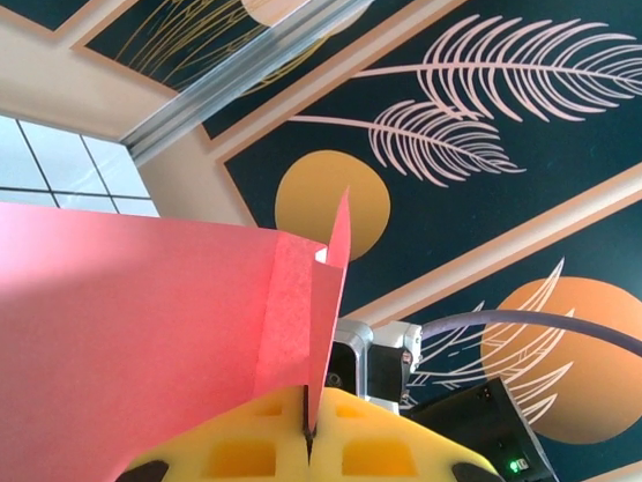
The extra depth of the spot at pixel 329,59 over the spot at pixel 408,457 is 629 millimeters.
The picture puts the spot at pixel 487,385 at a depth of 274 millimeters.
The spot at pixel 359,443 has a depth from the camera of 70 millimeters.
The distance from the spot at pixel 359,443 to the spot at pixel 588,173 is 670 millimeters.
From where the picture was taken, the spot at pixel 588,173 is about 626 millimeters away.
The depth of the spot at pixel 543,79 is 633 millimeters.
